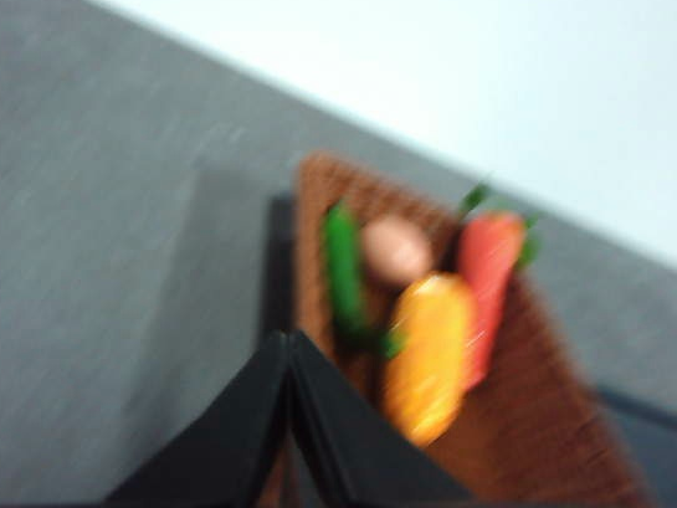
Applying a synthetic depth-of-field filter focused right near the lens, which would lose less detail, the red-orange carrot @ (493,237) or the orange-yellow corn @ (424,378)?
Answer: the orange-yellow corn
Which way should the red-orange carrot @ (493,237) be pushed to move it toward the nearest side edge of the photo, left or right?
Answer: right
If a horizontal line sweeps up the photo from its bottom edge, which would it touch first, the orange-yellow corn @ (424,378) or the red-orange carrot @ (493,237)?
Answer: the orange-yellow corn
